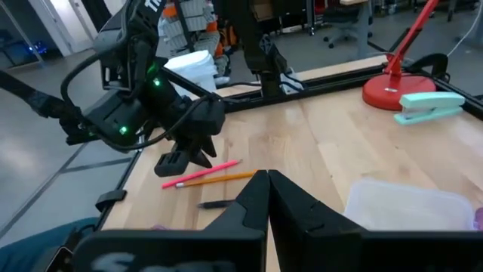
Weighing the black pen at [219, 204] against the pink pencil at [232, 162], the one closer to the hand is the black pen.
